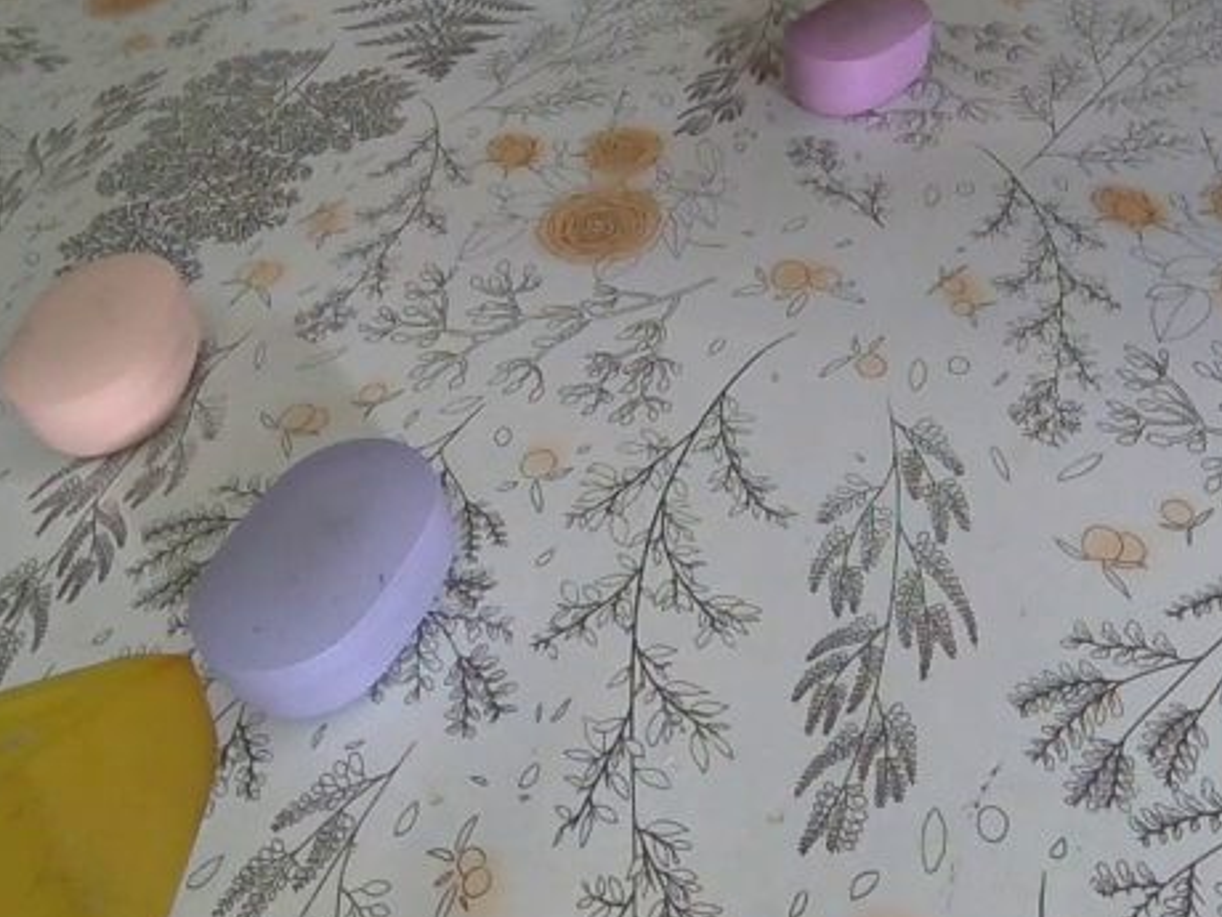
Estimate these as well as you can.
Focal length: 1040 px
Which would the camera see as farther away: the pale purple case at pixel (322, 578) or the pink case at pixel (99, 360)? pink case
